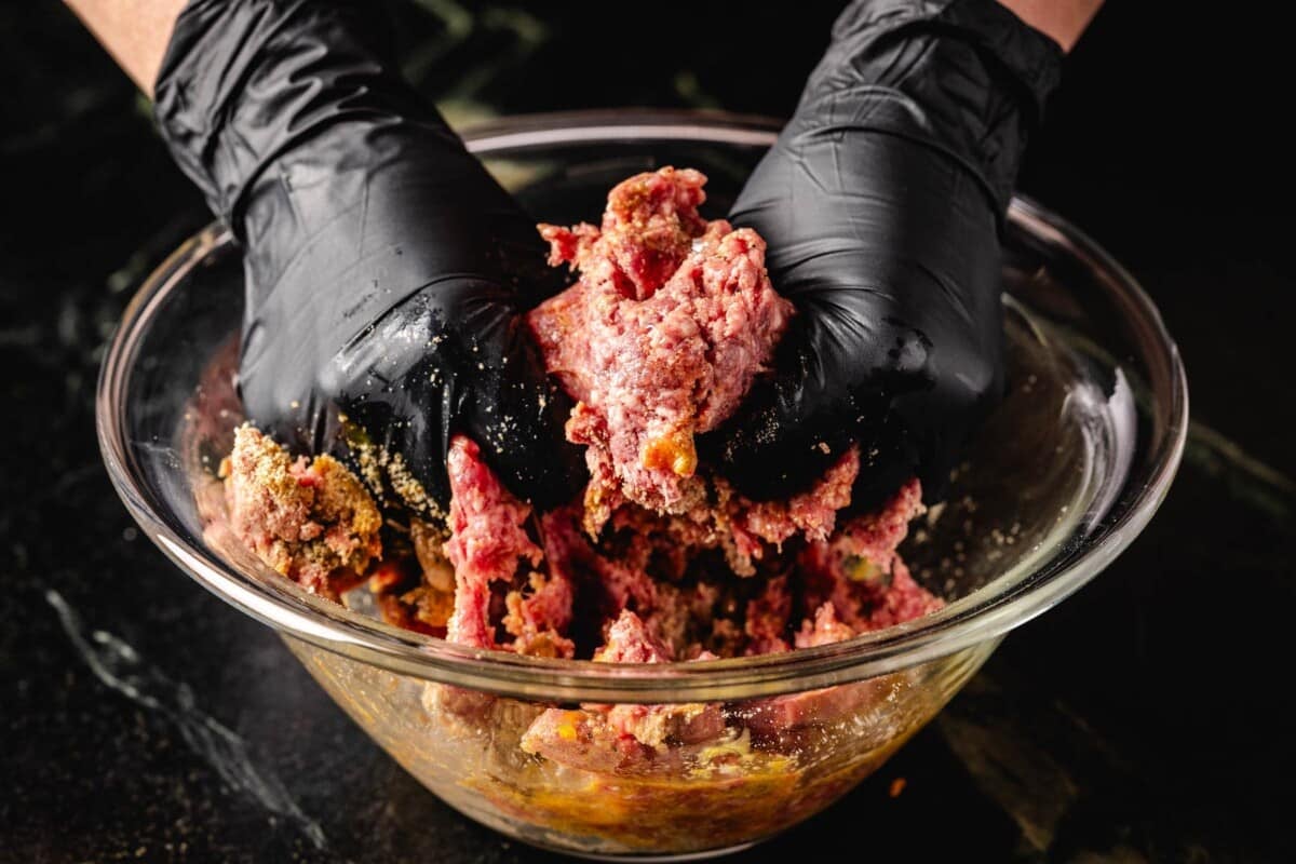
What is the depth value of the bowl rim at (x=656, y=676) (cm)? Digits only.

46.1

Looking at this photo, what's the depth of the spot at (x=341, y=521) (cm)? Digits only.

53.2

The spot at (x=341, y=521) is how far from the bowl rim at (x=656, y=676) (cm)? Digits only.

11.5

